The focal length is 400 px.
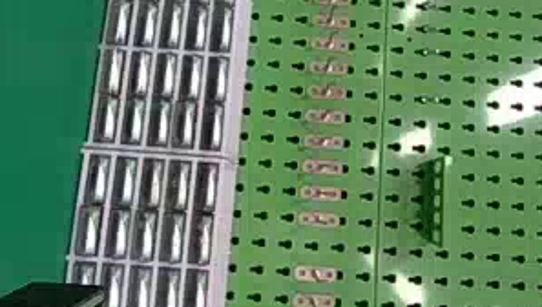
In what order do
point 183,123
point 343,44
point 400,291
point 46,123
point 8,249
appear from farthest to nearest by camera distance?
point 343,44
point 400,291
point 183,123
point 46,123
point 8,249

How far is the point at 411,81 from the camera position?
770mm

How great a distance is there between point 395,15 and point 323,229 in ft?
1.50

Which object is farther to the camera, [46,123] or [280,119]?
[280,119]

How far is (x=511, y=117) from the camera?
2.469 feet

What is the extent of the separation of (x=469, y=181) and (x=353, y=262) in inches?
10.97

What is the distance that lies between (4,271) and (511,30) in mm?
944

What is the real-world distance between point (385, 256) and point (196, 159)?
1.298ft

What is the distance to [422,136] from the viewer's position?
758mm

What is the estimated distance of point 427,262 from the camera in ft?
2.39

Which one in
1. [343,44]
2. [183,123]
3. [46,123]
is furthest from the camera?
[343,44]

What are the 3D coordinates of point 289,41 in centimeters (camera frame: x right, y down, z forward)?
(3.8, -22.8, 79.0)

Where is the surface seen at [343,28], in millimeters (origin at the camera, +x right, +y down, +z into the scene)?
(150, -257, 788)

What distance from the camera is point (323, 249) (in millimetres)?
744

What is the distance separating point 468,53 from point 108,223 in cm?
73.4

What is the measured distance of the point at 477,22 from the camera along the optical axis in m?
0.78

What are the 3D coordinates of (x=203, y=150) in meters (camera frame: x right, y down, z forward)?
(-0.103, -0.005, 0.620)

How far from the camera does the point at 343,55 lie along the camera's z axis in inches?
30.80

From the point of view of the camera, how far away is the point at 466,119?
757mm

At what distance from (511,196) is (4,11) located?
2.787ft

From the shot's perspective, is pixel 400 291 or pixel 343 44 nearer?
pixel 400 291

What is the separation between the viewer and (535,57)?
30.00 inches
